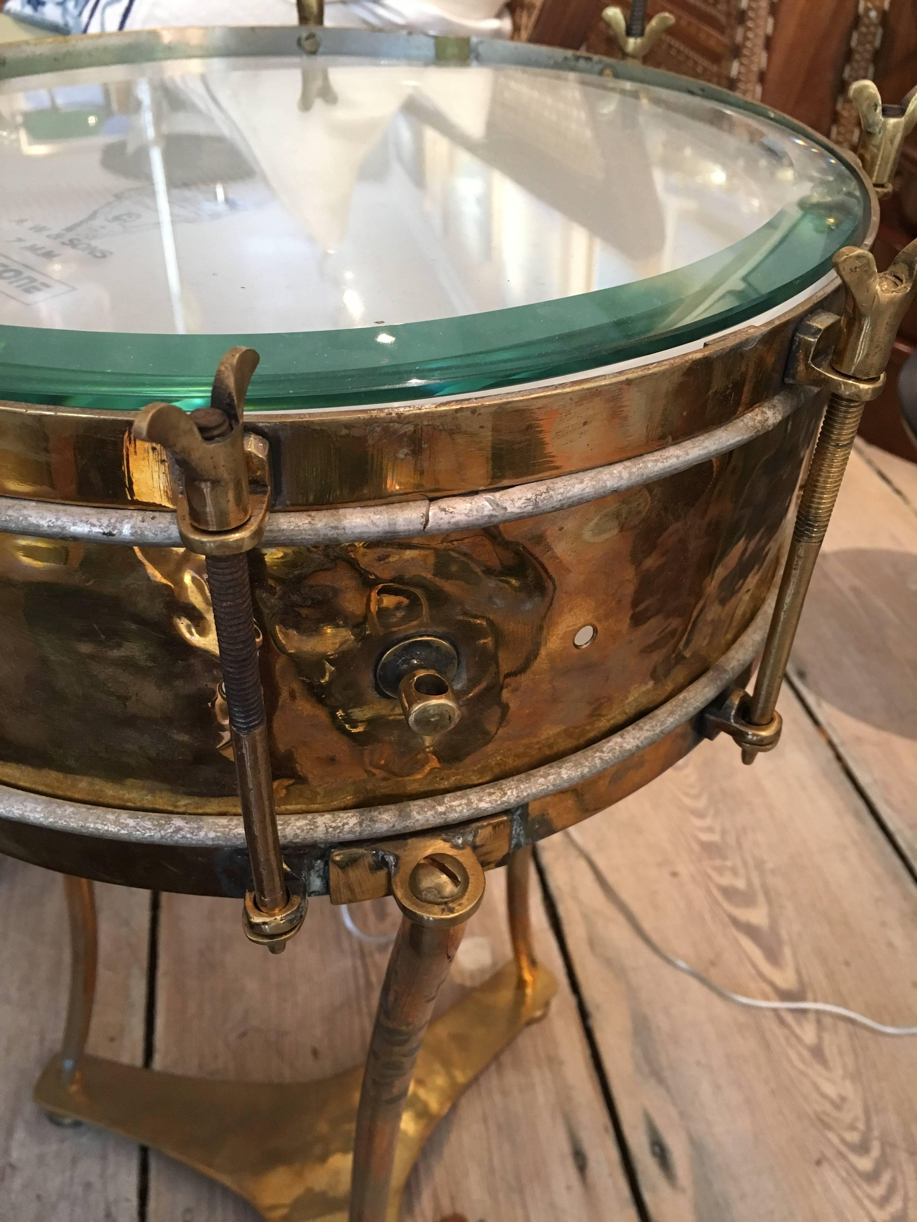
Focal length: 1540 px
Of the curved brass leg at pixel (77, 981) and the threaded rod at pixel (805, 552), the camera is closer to the threaded rod.
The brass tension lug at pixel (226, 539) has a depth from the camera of 36.5 cm.
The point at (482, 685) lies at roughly 44.0 cm from the camera.
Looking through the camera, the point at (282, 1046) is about 75.4 cm away.
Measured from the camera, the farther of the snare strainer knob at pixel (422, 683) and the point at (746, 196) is the point at (746, 196).
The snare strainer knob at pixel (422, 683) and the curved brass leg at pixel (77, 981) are 35.1 cm apart.
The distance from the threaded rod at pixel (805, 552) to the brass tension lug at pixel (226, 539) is 19.8 cm.
